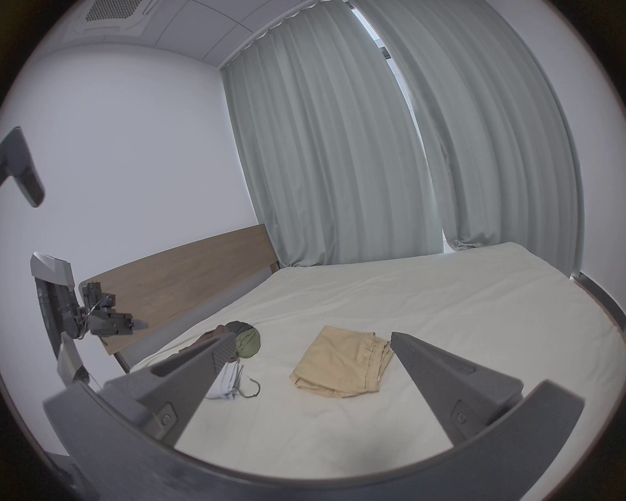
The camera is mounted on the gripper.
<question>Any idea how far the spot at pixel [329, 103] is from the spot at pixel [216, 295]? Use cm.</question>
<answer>163.6 cm.</answer>
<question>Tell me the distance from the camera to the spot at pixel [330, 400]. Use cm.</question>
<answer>33.9 cm.</answer>
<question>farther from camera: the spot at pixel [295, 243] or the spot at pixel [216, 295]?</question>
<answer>The spot at pixel [295, 243].</answer>
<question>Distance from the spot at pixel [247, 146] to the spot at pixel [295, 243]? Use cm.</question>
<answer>104.2 cm.</answer>
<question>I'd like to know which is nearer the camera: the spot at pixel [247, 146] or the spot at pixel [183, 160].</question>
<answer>The spot at pixel [183, 160].</answer>
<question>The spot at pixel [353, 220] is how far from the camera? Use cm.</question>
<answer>127.3 cm.</answer>
